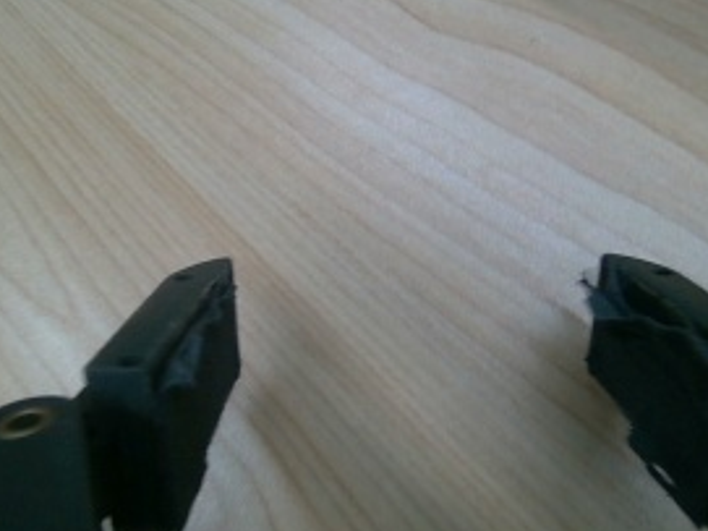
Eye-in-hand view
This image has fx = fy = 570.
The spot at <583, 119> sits 12.7 centimeters from the camera.
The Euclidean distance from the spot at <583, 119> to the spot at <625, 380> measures 7.0 centimeters.
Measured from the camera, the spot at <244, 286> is 12.4 centimeters away.
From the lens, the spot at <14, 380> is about 12.3 centimeters away.
